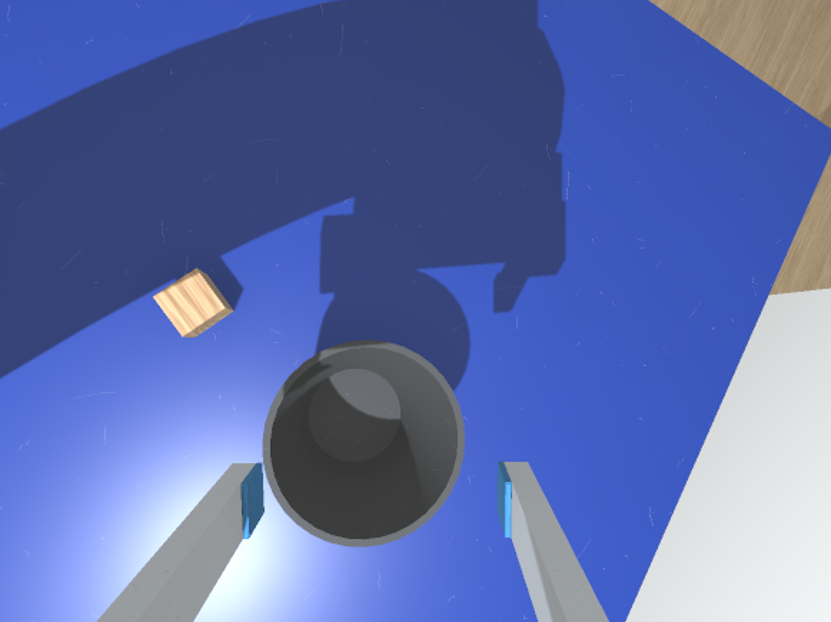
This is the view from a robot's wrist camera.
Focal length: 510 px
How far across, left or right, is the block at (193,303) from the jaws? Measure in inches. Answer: For the block at (193,303): 4.0 in to the left.
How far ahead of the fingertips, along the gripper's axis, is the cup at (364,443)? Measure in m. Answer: About 0.126 m.
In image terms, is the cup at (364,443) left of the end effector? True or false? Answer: true
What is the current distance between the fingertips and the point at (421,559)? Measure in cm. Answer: About 16.1 cm straight-line.
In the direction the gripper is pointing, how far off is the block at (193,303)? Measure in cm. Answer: 10.4 cm.
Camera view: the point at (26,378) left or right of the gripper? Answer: That's left.
